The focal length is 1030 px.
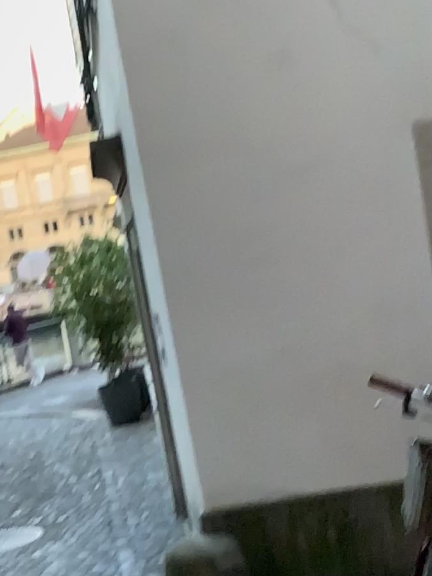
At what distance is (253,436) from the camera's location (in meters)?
4.74

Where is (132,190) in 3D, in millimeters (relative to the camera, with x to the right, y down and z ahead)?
(-379, -440, 4696)

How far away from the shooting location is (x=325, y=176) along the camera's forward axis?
4.68 meters

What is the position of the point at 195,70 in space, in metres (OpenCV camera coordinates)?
(-0.09, -0.96, 4.65)

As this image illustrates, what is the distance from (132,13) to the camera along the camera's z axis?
463cm

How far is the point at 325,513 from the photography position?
481 centimetres

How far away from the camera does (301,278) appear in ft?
15.4

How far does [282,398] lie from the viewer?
15.5 ft

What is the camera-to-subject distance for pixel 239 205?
467cm

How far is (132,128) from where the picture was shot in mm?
4640

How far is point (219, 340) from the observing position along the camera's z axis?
15.4ft

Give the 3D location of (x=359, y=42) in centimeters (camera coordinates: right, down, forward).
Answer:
(62, -108, 466)
